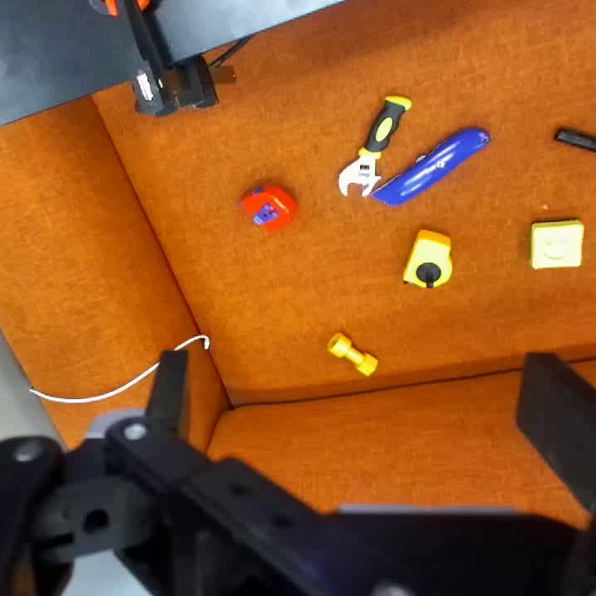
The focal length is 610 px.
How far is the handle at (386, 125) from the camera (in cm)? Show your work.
Actual span ≈ 6.7 cm
Edge pixels: (372, 156), (400, 96)
Span in the image = √((400 − 372)² + (156 − 96)²) = 66 px
Distance from the camera = focal length × actual span ÷ span in the image = 610 × 6.7 ÷ 66 = 61.9 cm
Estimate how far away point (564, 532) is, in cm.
9.3
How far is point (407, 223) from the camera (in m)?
0.705
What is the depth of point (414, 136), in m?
0.663
